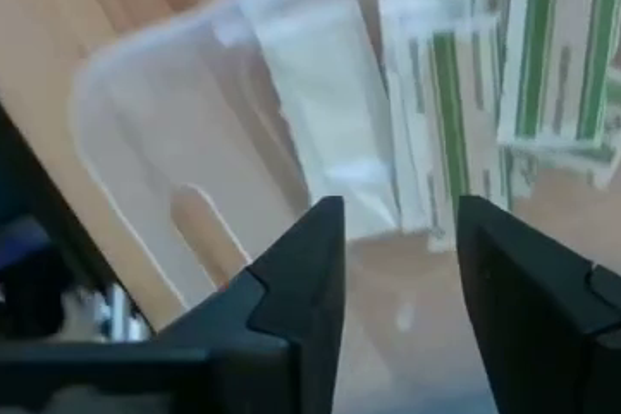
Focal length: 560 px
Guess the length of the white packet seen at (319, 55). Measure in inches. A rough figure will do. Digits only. 4
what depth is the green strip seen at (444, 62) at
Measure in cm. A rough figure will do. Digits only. 18
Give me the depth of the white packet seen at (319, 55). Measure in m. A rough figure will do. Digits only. 0.20
